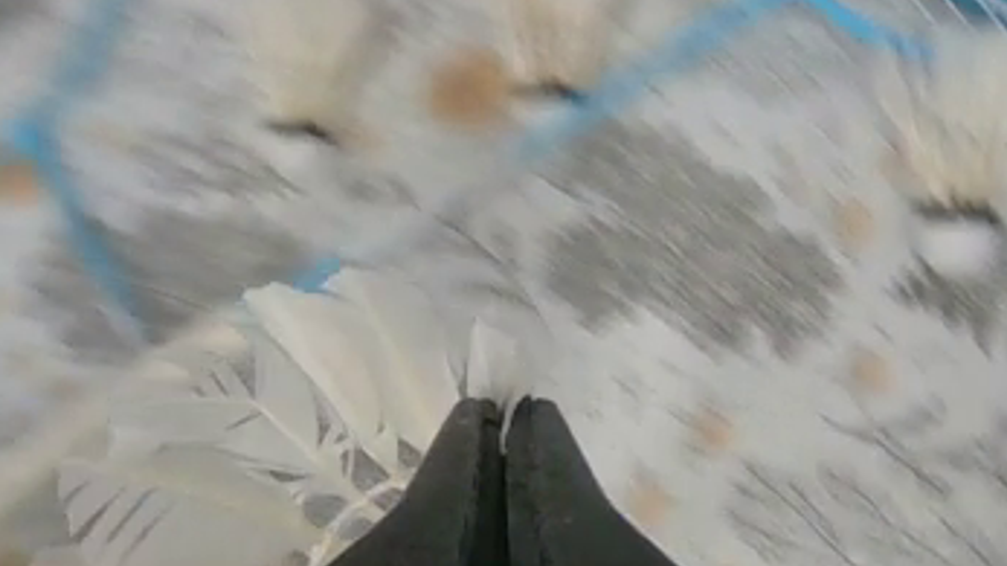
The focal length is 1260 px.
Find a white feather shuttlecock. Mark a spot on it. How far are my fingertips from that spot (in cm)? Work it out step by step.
Where the fingertips would meet: pixel (507, 427), depth: about 14.9 cm
White feather shuttlecock: pixel (959, 100), depth: about 43.0 cm
Forward = object depth - fingertip depth = 43.0 - 14.9 = 28.1 cm
Right of the fingertips: about 15.4 cm
Down from the fingertips: about -7.8 cm
Total distance = sqrt(forward^2 + right^2 + down^2) = sqrt(28.1^2 + 15.4^2 + (-7.8)^2) = 33.0 cm
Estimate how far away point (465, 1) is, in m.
0.570
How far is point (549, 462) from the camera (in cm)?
11.9
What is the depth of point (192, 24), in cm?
62.1
